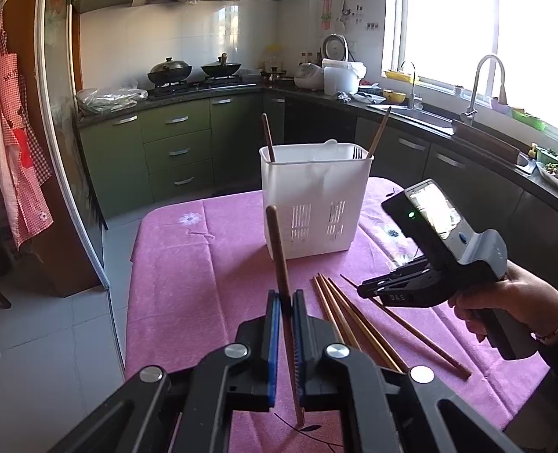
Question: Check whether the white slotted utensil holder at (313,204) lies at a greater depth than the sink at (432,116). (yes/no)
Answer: No

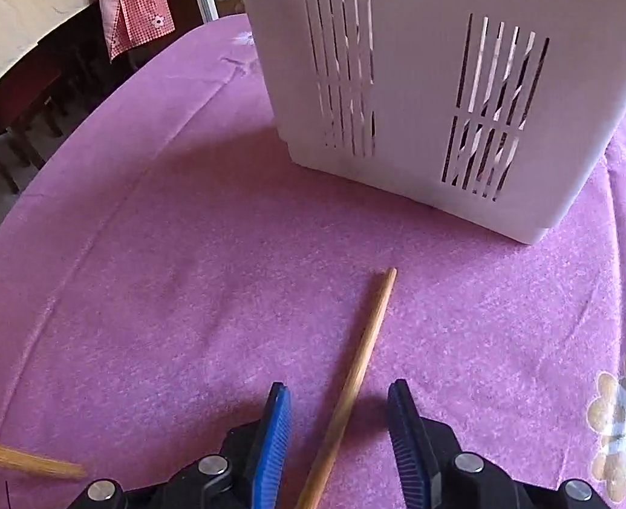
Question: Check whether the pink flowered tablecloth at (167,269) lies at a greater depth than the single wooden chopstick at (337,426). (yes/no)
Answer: Yes

